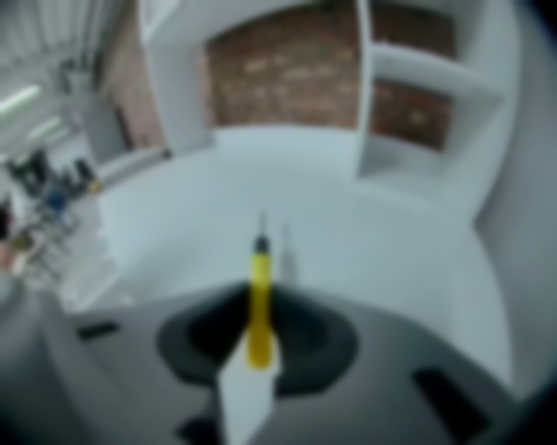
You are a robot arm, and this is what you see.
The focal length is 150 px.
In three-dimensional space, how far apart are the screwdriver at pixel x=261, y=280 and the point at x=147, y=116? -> roughly 70.7 inches
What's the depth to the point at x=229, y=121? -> roughly 25.5 inches
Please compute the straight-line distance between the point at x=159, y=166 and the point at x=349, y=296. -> roughly 28.2 inches
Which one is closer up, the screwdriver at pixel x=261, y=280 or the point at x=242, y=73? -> the screwdriver at pixel x=261, y=280
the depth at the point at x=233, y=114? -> roughly 24.1 inches
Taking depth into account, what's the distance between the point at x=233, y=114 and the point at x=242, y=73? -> roughly 7.9 inches
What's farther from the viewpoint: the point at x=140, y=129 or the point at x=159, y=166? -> the point at x=140, y=129
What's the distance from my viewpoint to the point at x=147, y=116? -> roughly 35.4 inches
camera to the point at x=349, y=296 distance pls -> roughly 5.2 inches
